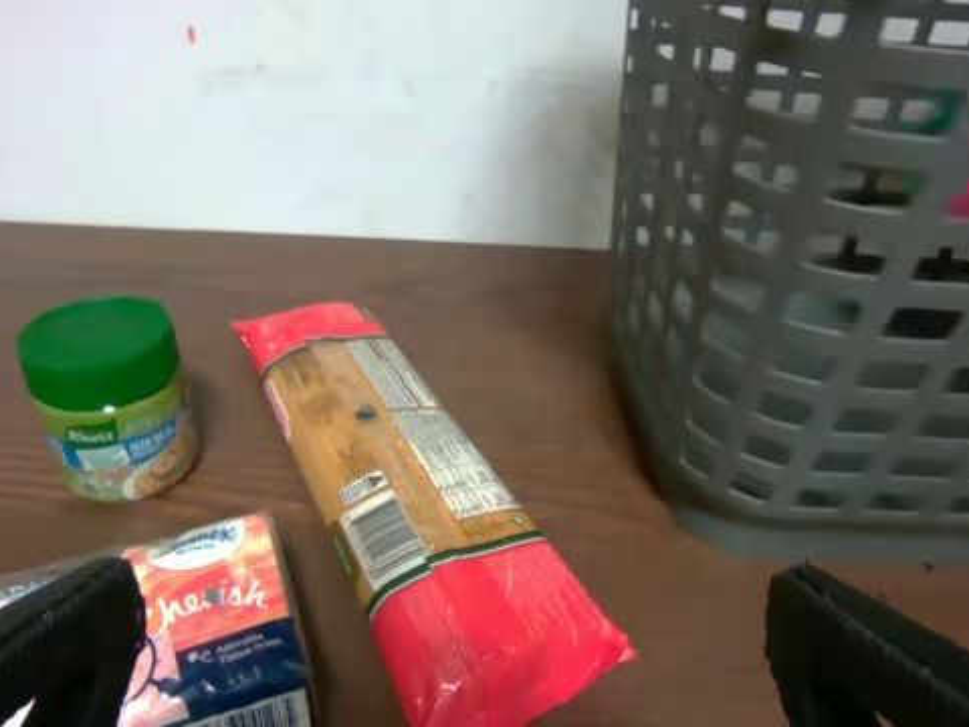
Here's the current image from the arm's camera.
How far off is the red pasta packet near [497, 637] from the long multicoloured tissue pack near [223, 669]?
Answer:
95 mm
closer one? the container near [97, 344] / the red pasta packet near [497, 637]
Answer:
The red pasta packet
Quick question, how long is the container near [97, 344]?
Answer:
98 mm
